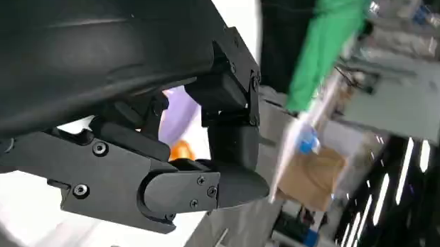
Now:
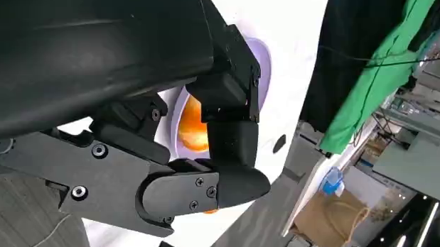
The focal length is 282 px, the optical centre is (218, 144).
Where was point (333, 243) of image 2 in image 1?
[319, 198]
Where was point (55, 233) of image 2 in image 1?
out of view
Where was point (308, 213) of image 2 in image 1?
[290, 174]
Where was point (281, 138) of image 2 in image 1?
hidden
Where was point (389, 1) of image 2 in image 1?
out of view
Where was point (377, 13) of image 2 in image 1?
out of view
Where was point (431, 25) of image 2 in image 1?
out of view
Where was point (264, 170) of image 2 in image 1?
hidden
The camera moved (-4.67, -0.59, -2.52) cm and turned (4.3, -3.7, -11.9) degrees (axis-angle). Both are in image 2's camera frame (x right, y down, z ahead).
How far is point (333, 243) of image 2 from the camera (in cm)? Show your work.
Match in image 1: (319, 198)
Lens distortion: small
Without the rotation = (319, 198) rotated by (-4.3, 3.7, 11.9) degrees = (326, 244)
Parallax in x = 326 - 333 = -7 px, too small to triangulate
Depth ~ 138.0 cm
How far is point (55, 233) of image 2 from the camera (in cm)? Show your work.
Match in image 1: out of view, so can't triangulate
Depth ~ 118.6 cm
